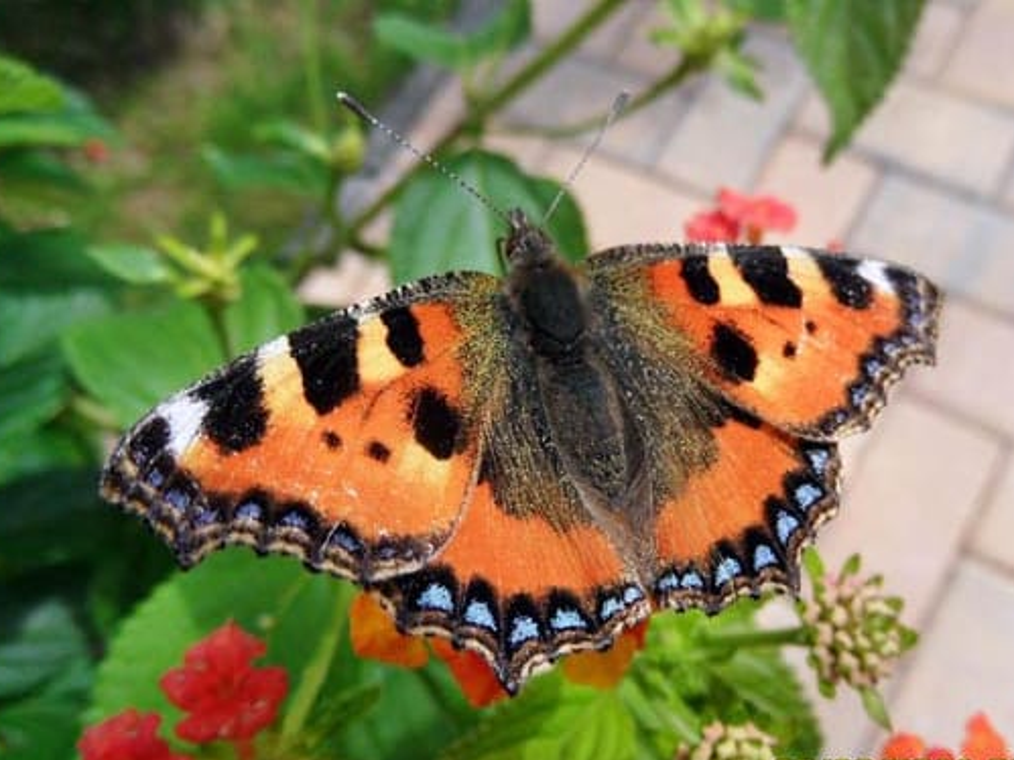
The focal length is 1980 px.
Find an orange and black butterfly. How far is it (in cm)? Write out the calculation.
Pixel: (541, 437)
Endpoints: (108, 498), (931, 358)
Size in the image = sqrt((931 - 108)^2 + (498 - 358)^2) = 835 px
True size: about 5.0 cm
Depth = focal length * true size / size in the image = 1980 * 5.0 / 835 = 11.9 cm
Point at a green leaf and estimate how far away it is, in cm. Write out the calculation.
Pixel: (210, 608)
Endpoints: (98, 671), (342, 582)
Size in the image = sqrt((342 - 98)^2 + (671 - 582)^2) = 260 px
True size: about 1.7 cm
Depth = focal length * true size / size in the image = 1980 * 1.7 / 260 = 12.9 cm
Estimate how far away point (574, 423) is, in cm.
12.3
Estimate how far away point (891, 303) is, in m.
0.121
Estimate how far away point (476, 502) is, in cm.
11.6
